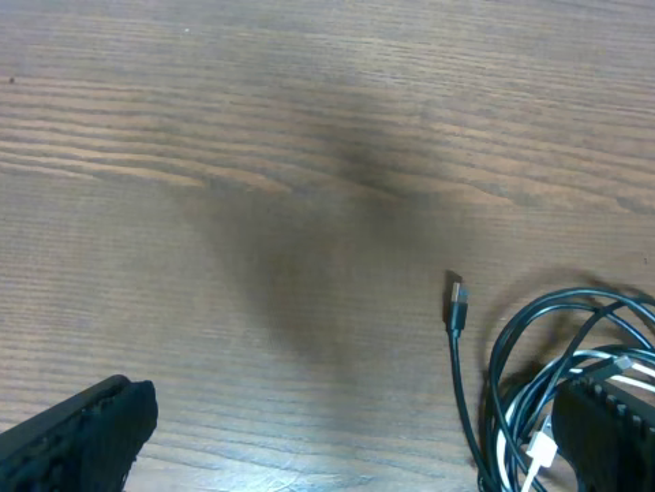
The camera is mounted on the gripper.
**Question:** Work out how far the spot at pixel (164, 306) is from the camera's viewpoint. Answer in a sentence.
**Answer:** The distance between the lens and the spot at pixel (164, 306) is 30 cm.

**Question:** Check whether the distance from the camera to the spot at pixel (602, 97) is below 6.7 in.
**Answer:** no

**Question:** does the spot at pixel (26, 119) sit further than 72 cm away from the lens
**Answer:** no

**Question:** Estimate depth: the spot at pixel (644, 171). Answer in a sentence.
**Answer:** The camera is separated from the spot at pixel (644, 171) by 32 cm.

